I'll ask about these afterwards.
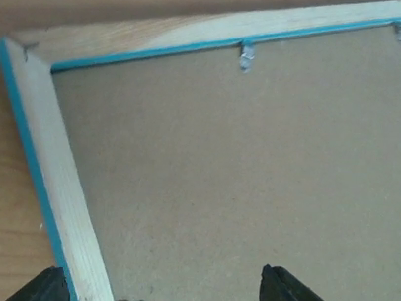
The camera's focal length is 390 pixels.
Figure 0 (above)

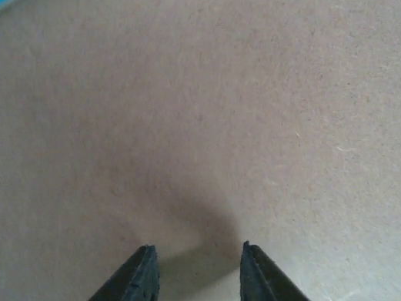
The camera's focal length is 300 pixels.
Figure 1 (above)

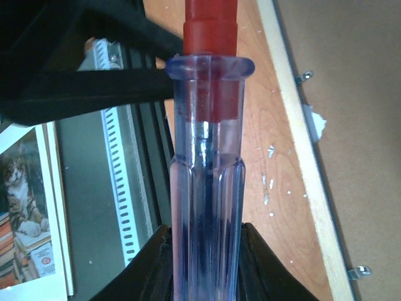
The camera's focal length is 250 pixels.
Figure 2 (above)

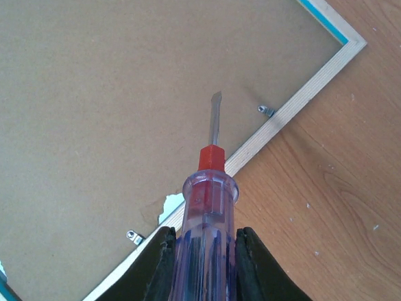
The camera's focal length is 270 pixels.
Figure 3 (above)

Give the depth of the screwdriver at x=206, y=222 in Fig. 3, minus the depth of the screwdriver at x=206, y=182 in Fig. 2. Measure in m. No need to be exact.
0.03 m.
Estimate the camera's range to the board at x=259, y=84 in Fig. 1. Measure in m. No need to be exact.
0.11 m.
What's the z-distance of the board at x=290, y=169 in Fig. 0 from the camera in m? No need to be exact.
0.26 m.
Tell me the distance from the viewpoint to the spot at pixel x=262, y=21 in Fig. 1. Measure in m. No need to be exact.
0.11 m.
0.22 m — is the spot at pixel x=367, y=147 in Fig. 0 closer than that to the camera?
Nope.
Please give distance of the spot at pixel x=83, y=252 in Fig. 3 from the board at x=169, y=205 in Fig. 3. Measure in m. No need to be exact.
0.09 m.
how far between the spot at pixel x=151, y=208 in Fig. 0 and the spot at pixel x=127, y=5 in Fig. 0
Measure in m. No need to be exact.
0.11 m.
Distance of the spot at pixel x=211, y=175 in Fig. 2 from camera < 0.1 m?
Yep.
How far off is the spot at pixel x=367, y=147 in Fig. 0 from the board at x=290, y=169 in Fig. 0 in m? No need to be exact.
0.09 m.
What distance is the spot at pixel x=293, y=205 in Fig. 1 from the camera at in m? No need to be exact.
0.11 m.
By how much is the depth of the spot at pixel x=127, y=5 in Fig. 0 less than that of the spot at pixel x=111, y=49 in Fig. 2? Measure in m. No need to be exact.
0.22 m.
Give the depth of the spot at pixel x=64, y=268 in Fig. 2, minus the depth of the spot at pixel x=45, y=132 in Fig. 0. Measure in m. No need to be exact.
0.27 m.
